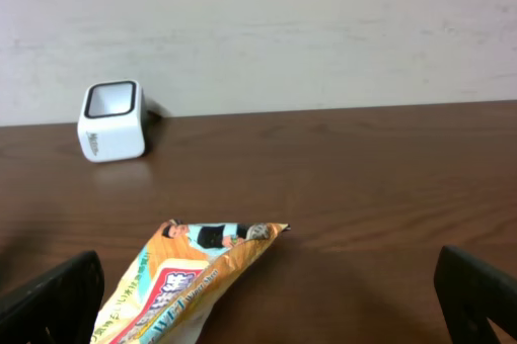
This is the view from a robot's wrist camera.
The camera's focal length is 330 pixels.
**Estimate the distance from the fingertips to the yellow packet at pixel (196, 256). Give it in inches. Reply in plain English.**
The yellow packet at pixel (196, 256) is located 6.8 inches from the end effector's fingertips.

